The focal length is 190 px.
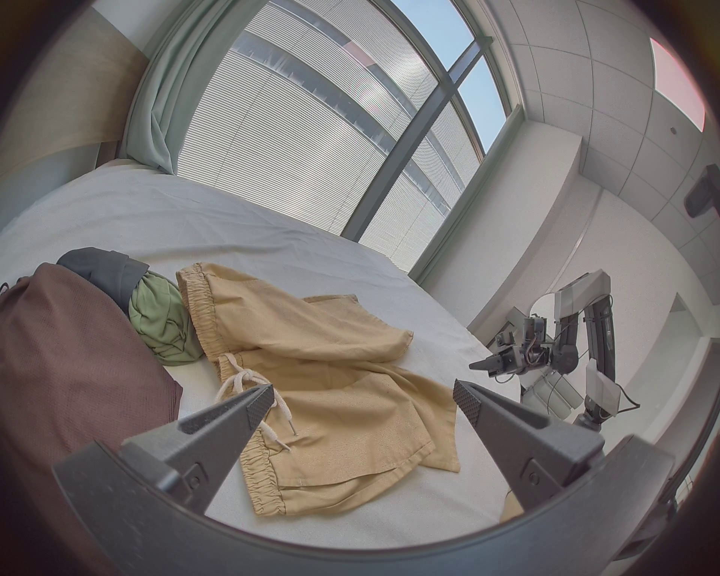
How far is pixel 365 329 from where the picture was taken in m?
0.449

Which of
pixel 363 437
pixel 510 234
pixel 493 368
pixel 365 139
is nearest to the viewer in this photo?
pixel 363 437

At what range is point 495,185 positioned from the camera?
1736 mm

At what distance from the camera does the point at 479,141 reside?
5.250ft

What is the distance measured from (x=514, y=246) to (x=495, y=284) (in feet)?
1.451

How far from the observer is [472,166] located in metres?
1.787

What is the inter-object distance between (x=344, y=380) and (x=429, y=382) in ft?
0.654

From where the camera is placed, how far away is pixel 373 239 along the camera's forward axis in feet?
5.560

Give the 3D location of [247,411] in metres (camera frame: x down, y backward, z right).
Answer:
(0.050, -0.064, -0.046)

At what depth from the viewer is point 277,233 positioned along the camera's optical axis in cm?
71.8

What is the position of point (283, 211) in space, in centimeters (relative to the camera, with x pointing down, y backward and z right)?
(-51.8, -119.7, -51.0)

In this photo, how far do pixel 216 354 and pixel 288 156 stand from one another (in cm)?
120.1

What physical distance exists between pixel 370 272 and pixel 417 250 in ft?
4.392

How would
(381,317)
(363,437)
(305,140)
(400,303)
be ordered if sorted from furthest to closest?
(305,140) > (400,303) > (381,317) > (363,437)

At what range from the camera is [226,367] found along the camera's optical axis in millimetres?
182

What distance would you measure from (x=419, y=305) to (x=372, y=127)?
1.268m

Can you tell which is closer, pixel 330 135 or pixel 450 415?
pixel 450 415

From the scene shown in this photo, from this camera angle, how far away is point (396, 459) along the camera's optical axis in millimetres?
214

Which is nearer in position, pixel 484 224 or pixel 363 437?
pixel 363 437

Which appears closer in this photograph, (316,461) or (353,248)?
(316,461)

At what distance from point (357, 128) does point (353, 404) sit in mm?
1518

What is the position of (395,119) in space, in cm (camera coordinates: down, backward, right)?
(-129.0, -117.1, 27.2)

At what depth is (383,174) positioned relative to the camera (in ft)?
4.496
